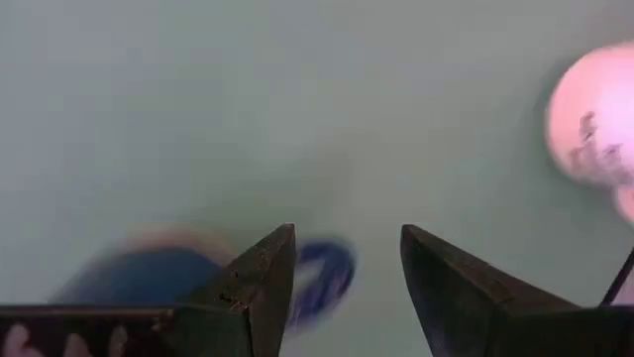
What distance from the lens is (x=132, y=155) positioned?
0.178m

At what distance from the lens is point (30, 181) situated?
0.167 m

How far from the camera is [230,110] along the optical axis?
7.36 inches

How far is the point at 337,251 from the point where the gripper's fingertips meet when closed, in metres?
0.111

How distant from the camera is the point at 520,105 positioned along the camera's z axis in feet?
0.781

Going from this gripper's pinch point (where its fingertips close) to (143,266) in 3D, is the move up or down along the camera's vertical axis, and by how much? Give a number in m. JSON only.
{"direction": "down", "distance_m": 0.030}

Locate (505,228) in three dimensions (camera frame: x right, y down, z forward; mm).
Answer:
(148, 37, 253)

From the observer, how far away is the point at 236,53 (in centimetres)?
18.3

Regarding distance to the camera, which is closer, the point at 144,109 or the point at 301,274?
the point at 144,109

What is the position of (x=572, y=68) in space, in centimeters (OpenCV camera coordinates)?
(18.1, -8.1, 22.8)

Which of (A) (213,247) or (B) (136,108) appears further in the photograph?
(A) (213,247)

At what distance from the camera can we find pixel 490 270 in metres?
0.072

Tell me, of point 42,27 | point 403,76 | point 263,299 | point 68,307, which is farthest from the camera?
point 403,76

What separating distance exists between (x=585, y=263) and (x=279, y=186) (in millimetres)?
281

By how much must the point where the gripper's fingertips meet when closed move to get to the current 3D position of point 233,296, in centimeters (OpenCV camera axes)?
(-2.7, 0.3, -4.9)

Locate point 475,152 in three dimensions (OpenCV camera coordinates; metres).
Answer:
(0.115, -0.022, 0.235)

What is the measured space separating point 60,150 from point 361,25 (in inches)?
7.27

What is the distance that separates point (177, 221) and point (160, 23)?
110 millimetres

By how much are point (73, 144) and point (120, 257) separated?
0.067 metres

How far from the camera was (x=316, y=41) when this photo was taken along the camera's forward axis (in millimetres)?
193

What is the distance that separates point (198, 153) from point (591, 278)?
13.64 inches

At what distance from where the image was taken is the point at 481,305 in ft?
0.204

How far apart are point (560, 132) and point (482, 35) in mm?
85

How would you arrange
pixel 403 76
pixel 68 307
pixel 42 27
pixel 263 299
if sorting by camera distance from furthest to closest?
pixel 403 76 → pixel 42 27 → pixel 263 299 → pixel 68 307

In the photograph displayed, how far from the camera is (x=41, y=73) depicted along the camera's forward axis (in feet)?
0.531

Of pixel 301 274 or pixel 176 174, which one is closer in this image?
pixel 176 174

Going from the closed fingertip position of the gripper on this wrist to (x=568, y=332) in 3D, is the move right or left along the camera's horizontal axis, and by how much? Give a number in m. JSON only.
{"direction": "right", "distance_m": 0.024}
